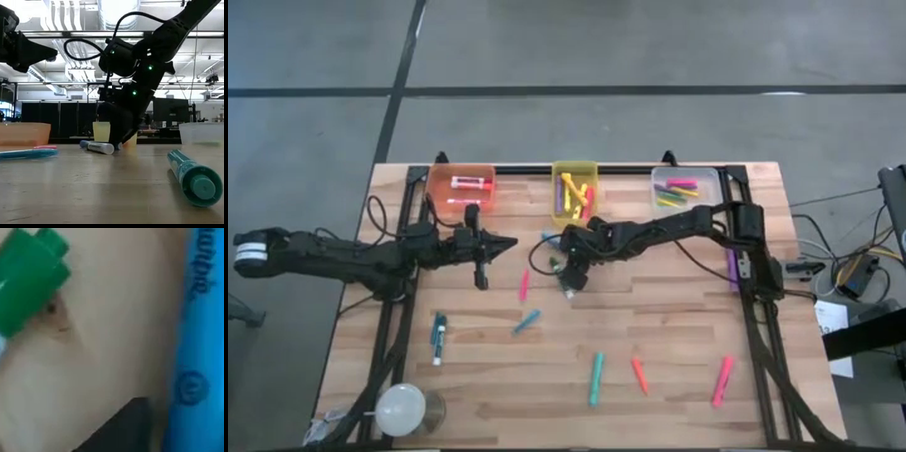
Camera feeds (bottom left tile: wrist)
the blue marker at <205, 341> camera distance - 95 mm
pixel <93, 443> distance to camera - 79 mm
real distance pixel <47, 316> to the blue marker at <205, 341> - 44 mm
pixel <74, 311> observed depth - 114 mm
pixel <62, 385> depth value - 110 mm
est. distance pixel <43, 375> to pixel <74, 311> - 19 mm
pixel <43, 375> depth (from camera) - 111 mm
